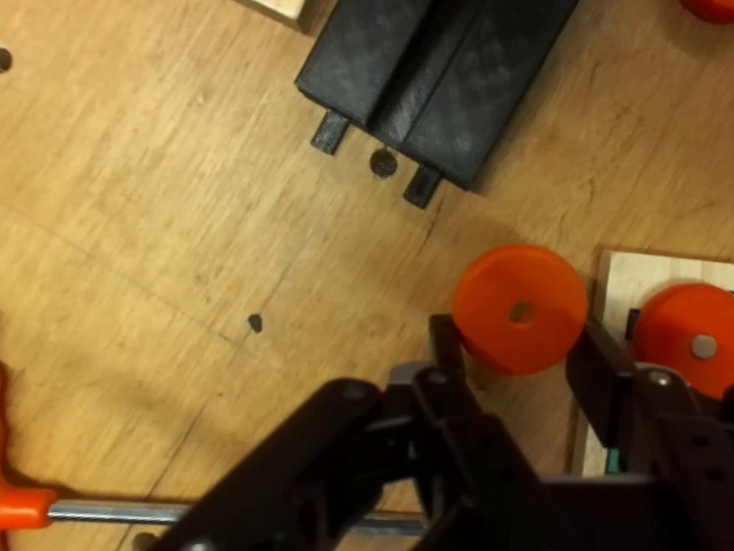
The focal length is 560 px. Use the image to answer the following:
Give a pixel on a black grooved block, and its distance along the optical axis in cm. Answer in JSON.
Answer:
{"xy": [443, 76], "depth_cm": 17.1}

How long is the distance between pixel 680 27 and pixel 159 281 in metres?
0.192

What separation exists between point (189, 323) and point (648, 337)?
0.150 meters

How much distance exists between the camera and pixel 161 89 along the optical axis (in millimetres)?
193

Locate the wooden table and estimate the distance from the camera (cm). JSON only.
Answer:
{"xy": [115, 192], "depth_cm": 19.7}

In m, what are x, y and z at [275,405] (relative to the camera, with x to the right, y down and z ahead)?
(-0.031, 0.045, 0.198)

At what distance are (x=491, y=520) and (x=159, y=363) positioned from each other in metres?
0.154

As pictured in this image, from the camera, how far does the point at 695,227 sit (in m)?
0.179

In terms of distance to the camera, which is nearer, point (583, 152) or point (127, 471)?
point (583, 152)

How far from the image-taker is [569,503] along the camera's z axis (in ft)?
0.285

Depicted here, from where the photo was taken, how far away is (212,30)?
19.0 cm

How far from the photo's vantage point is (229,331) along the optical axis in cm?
19.7

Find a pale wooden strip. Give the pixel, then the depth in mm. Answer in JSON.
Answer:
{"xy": [630, 268], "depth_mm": 171}

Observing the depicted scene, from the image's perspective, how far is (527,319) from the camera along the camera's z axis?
0.512 feet

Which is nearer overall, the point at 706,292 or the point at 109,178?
the point at 706,292

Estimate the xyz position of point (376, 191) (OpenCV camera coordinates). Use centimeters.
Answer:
(0.3, -2.8, 18.8)

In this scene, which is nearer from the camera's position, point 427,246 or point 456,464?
point 456,464

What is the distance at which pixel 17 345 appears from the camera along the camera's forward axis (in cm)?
20.5

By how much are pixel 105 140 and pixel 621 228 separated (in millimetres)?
175

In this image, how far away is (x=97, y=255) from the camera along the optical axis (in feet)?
0.654

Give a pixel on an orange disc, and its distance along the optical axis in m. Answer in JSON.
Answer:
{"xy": [521, 305], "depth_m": 0.157}
